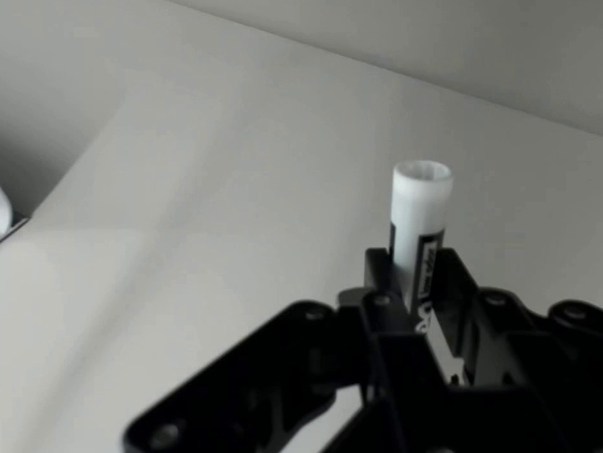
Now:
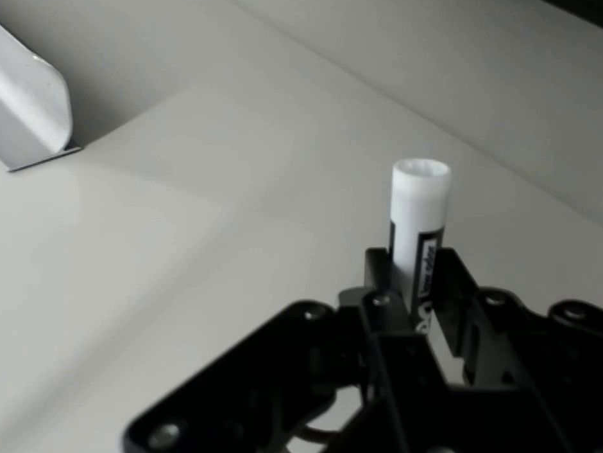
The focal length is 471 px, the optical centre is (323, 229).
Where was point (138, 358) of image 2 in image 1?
hidden
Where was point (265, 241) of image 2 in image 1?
[235, 259]
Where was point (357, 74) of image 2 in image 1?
[288, 37]
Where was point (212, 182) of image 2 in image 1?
[168, 211]
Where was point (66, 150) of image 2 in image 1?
[13, 226]
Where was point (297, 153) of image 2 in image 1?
[246, 151]
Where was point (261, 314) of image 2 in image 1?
hidden
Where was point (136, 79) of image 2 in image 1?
[62, 120]
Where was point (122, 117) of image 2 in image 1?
[59, 168]
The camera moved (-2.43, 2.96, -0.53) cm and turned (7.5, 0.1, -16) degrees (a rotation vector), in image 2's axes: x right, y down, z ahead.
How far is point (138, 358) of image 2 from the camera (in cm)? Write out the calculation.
Same point in image 1: hidden, so can't triangulate
Estimated depth ≈ 19.9 cm
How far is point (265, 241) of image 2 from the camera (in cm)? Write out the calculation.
Same point in image 1: (235, 259)
Lens distortion: small
With the camera's turn undone = (235, 259) rotated by (-7.5, -0.1, 16) degrees = (219, 295)
Parallax in y = 295 - 241 = 54 px
Pixels from centre = 295 - 229 = 66 px
Depth = (focal length · move down - pixels from centre · move ahead) / parallax = (471 · 2.96 - 66 · (-0.53)) / 54 = (1394.16 - (-34.98)) / 54 = 1429.14 / 54 = 26.5 cm
